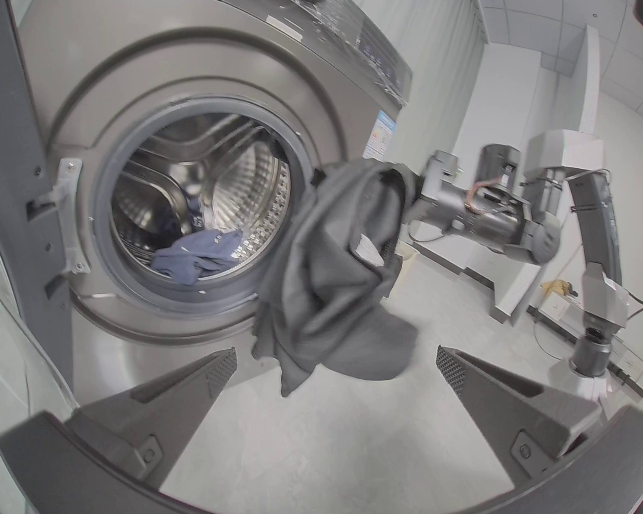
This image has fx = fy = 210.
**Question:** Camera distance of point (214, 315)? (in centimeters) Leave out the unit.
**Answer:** 34.0

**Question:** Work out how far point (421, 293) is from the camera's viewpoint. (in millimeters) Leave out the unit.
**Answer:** 1469

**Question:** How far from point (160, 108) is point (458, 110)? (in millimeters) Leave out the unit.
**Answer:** 2333

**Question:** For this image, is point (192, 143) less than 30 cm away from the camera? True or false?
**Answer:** False.

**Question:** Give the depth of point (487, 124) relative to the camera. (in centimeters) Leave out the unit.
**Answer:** 156.0

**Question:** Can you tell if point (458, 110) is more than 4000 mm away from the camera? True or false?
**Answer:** False.

